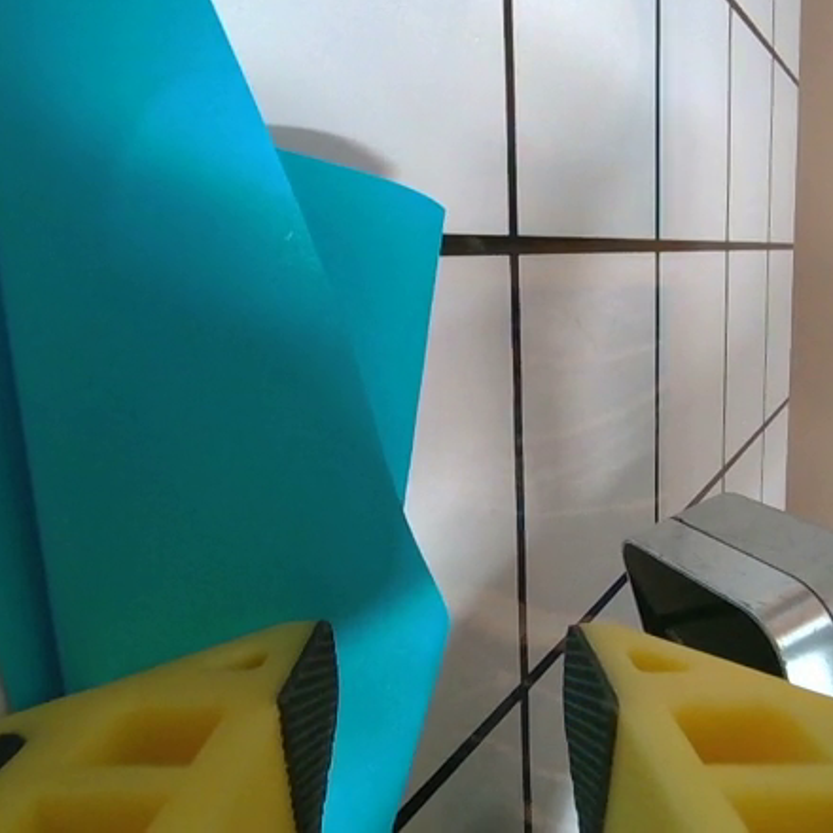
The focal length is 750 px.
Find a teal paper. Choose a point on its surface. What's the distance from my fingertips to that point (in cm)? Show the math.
Where the fingertips would meet: pixel (450, 655), depth ≈ 9.4 cm
Teal paper: pixel (218, 502), depth ≈ 8.3 cm
Ahead = object depth - fingertip depth = 8.3 - 9.4 = -1.1 cm
Right of the fingertips ≈ -2.6 cm
Down from the fingertips ≈ -2.1 cm
Straight-line distance = sqrt(ahead^2 + right^2 + down^2) = sqrt((-1.1)^2 + (-2.6)^2 + (-2.1)^2) = 3.5 cm
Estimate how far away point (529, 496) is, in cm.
17.0
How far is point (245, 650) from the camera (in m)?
0.081
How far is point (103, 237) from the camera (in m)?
0.072
